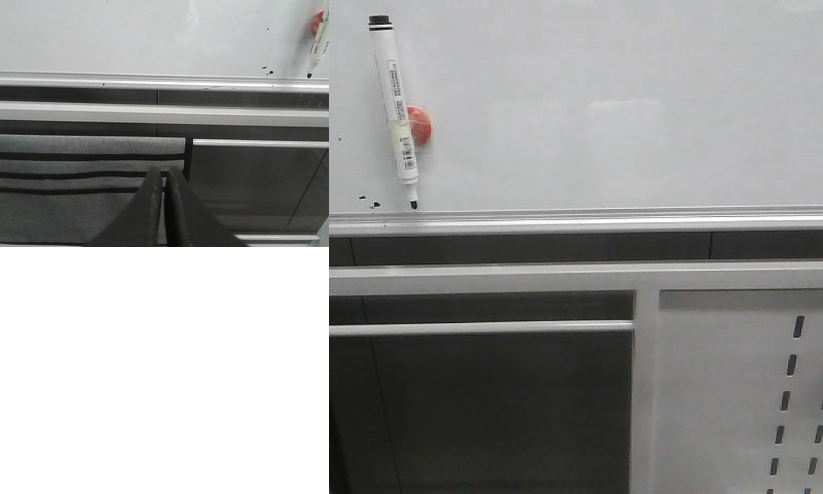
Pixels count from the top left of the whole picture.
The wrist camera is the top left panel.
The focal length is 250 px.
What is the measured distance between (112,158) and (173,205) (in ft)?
1.09

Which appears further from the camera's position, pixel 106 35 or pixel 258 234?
pixel 258 234

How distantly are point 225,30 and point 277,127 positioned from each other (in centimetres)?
17.9

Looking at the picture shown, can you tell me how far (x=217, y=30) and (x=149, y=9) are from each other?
79 mm

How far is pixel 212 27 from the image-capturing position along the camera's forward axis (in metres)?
0.29

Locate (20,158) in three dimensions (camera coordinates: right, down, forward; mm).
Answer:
(-222, 69, 392)

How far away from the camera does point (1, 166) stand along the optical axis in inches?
15.71

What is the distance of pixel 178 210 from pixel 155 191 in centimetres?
1.3

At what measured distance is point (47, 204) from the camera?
486 millimetres

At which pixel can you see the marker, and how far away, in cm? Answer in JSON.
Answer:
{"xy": [318, 49], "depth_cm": 28.0}

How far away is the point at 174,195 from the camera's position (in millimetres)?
87

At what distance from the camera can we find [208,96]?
0.34 m

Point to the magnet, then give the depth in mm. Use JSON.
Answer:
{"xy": [313, 26], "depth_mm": 281}

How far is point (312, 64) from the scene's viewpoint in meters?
0.29

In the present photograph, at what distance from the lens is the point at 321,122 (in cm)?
36.7

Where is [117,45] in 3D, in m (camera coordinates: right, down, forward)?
(-0.055, -0.080, 0.297)

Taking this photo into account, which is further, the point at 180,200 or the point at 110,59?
the point at 110,59

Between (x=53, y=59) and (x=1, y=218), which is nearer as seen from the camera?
(x=53, y=59)

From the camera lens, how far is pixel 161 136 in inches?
15.46
